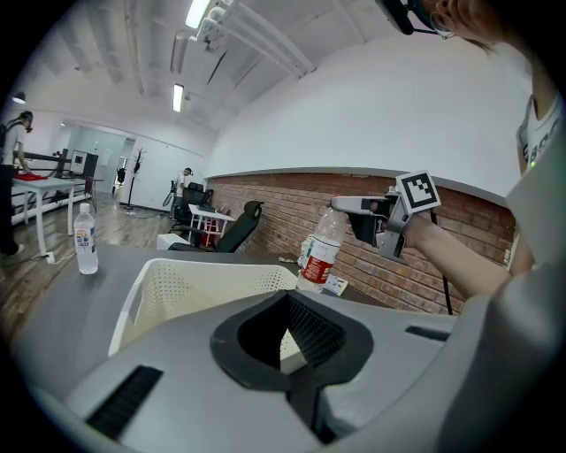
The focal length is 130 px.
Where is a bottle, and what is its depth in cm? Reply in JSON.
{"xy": [331, 228], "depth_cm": 26.2}
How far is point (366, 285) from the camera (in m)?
0.655
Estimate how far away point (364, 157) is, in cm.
63.2
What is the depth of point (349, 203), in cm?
23.1
